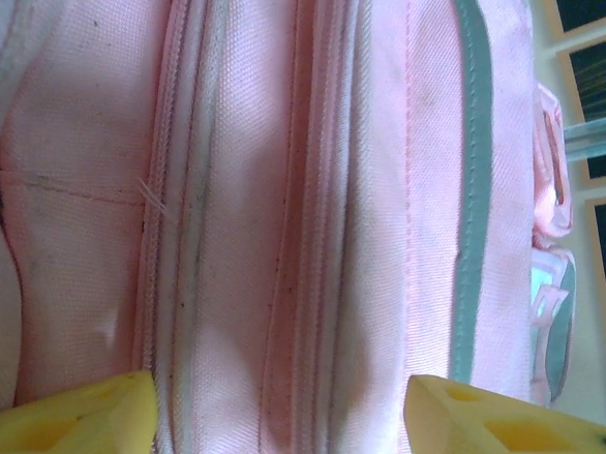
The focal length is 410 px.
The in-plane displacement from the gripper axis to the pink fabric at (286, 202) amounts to 0.2cm right and 3.6cm up.
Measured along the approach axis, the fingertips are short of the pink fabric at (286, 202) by 3.0cm.
